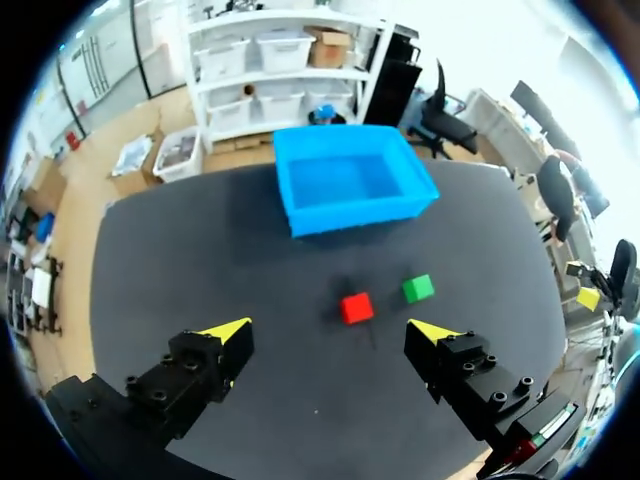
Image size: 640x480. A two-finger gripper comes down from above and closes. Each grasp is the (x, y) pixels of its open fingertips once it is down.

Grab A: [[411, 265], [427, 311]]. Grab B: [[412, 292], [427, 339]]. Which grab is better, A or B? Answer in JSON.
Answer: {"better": "A", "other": "finger_hits_object"}

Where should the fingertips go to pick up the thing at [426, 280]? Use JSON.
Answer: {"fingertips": [[409, 272], [420, 308]]}

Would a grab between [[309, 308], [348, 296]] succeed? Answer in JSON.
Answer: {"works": false, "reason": "finger_hits_object"}

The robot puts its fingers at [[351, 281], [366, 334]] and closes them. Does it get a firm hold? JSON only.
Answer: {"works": true}

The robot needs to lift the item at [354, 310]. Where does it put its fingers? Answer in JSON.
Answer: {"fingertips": [[334, 314], [372, 304]]}

